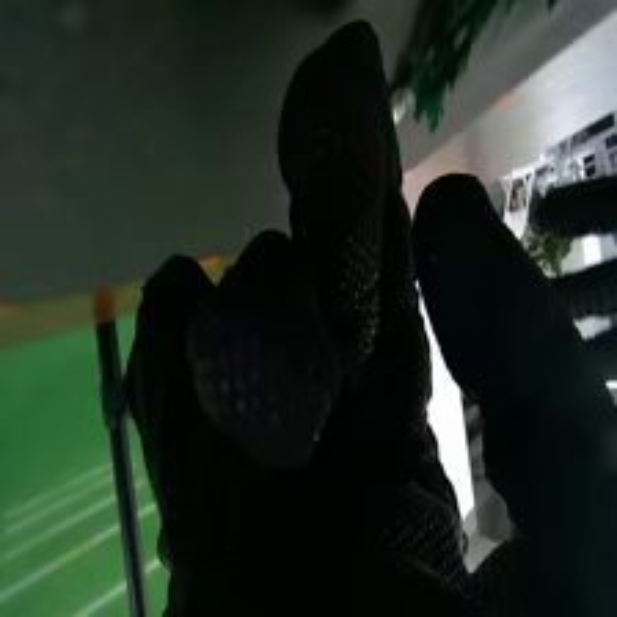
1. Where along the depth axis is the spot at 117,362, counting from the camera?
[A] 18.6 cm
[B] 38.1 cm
B
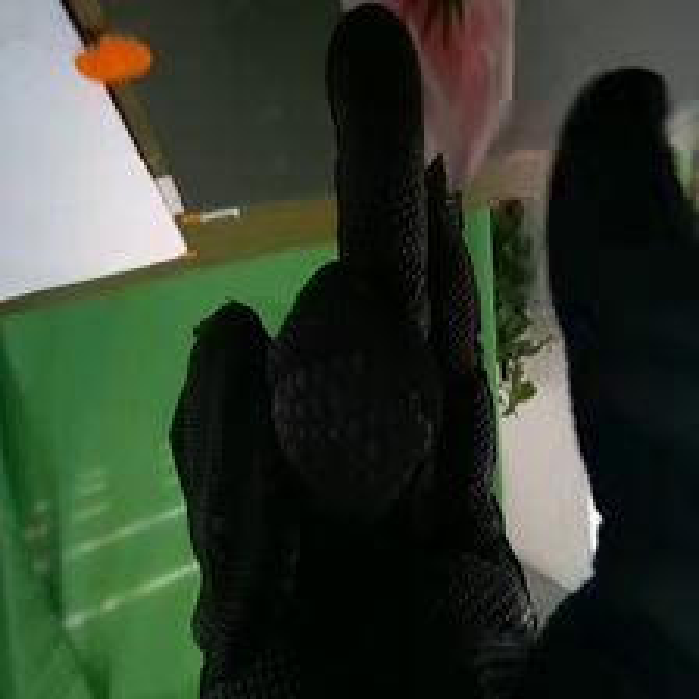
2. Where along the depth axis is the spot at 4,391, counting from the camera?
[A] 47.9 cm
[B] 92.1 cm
B
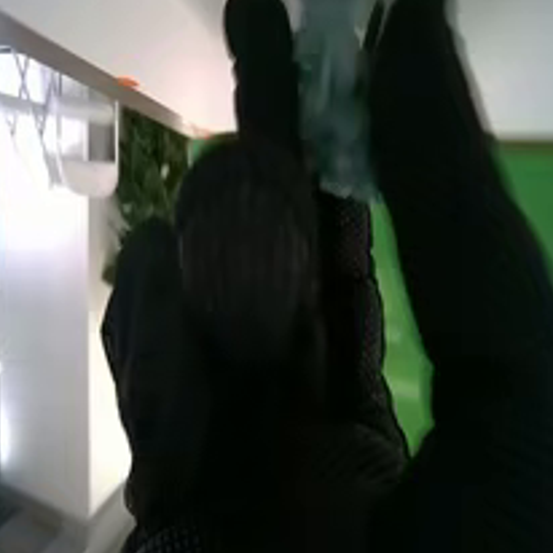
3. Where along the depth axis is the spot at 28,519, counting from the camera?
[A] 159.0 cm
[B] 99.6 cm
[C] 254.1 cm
C
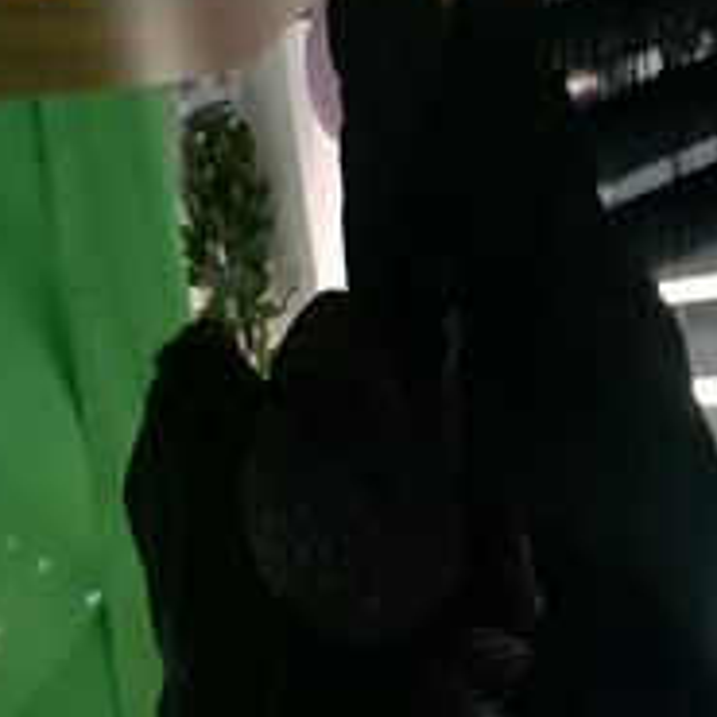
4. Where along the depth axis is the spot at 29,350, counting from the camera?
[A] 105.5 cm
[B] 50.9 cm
A
